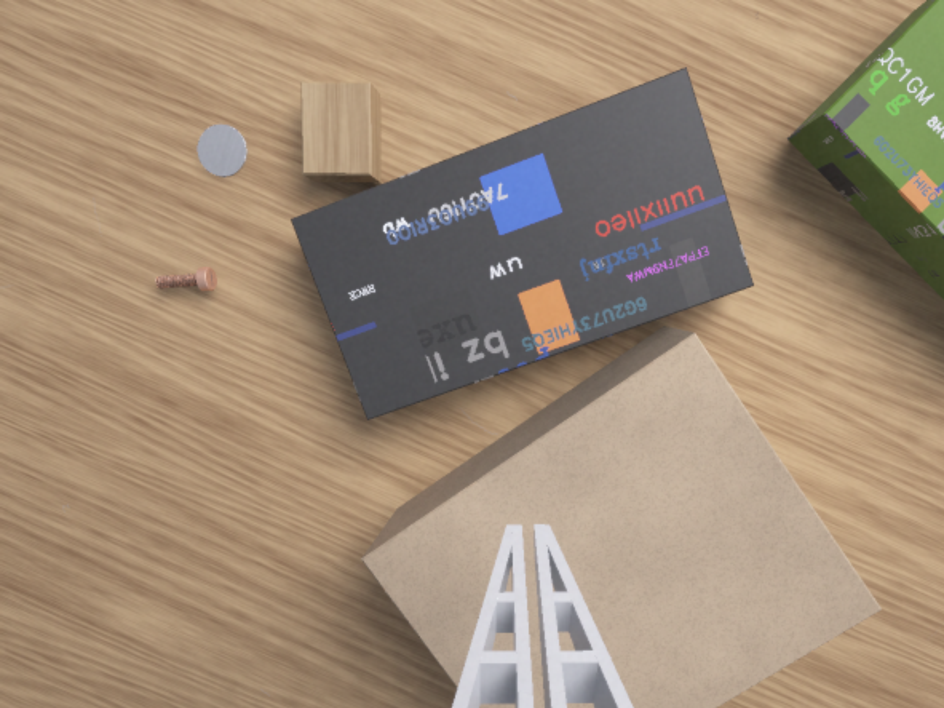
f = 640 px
Which way should the end effector shift to line up with the bolt, left or right? Answer in a sentence. I'd say left.
How much more forward travel do the fingers need to be level with the box near (938, 155) (cm)? Tell me briefly. Close to 12.3 centimetres.
Give me the fingertip distance to the box near (526, 246). Measure in cm. Tell me briefly. Estimated at 13.7 centimetres.
